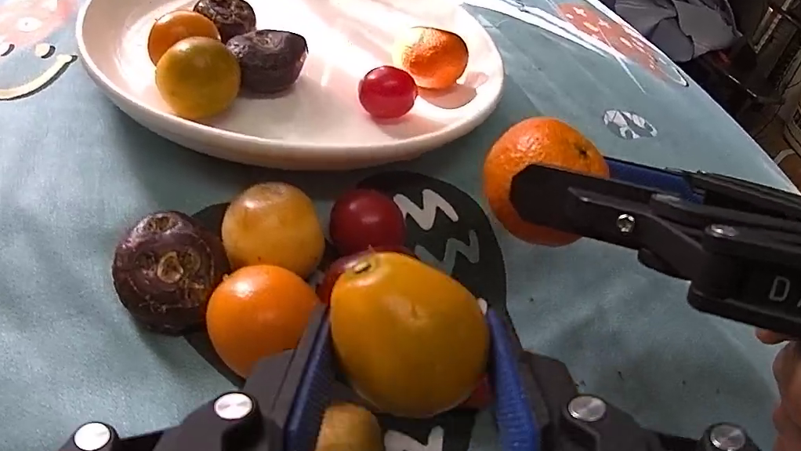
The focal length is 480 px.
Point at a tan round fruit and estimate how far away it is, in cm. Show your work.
Location: (271, 224)
Edges: (223, 220), (323, 234)
Size in pixels = √((323 - 223)² + (234 - 220)²) = 101 px
Actual size ≈ 3.6 cm
Distance = focal length × actual size / size in pixels = 480 × 3.6 / 101 = 17.1 cm
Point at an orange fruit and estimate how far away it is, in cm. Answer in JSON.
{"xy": [258, 313], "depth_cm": 13.5}
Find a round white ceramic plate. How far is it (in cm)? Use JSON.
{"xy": [349, 5], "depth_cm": 34.6}
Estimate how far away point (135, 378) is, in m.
0.132
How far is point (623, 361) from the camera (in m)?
0.194
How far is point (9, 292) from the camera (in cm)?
13.0
